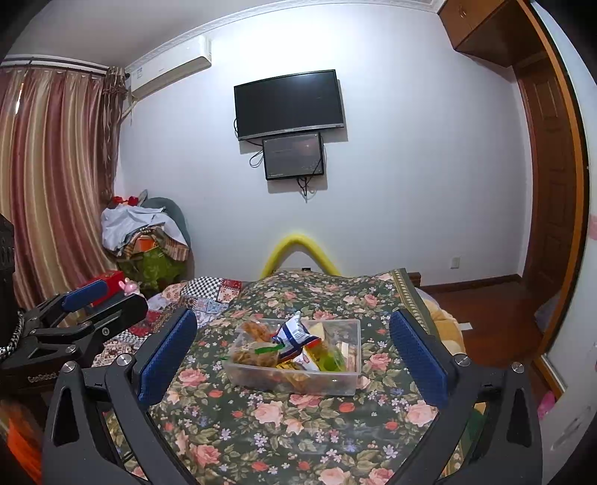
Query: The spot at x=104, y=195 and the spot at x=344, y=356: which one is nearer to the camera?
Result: the spot at x=344, y=356
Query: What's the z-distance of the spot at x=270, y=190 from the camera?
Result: approx. 1.59 metres
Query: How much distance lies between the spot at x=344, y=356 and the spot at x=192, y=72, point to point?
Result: approx. 2.16 metres
